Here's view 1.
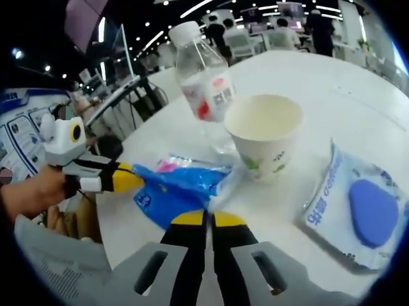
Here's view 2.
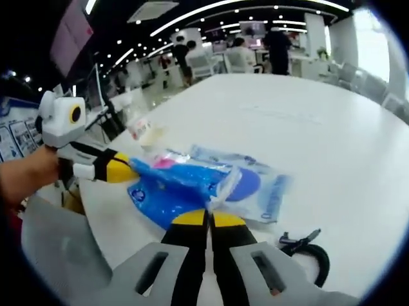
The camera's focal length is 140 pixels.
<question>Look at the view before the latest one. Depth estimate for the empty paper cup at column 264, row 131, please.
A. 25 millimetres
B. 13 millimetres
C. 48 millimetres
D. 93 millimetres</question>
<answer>D</answer>
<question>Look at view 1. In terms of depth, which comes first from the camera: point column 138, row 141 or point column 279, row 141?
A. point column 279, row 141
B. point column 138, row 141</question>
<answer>A</answer>
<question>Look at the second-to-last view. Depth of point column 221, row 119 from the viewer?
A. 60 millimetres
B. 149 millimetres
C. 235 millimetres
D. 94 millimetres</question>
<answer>B</answer>
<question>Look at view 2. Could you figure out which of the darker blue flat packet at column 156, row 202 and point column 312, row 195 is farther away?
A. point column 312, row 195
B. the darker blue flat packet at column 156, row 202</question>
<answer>A</answer>
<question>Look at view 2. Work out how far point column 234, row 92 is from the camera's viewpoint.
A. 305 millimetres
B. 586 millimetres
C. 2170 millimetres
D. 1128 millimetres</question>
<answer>B</answer>
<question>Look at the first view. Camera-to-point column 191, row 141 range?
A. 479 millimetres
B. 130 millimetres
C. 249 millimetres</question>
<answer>C</answer>
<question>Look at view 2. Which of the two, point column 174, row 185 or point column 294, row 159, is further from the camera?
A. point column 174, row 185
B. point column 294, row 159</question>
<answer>B</answer>
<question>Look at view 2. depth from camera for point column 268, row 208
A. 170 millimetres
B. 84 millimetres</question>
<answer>A</answer>
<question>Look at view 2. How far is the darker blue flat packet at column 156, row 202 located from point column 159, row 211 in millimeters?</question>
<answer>12 millimetres</answer>
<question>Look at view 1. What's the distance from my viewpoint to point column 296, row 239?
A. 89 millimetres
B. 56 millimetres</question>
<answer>A</answer>
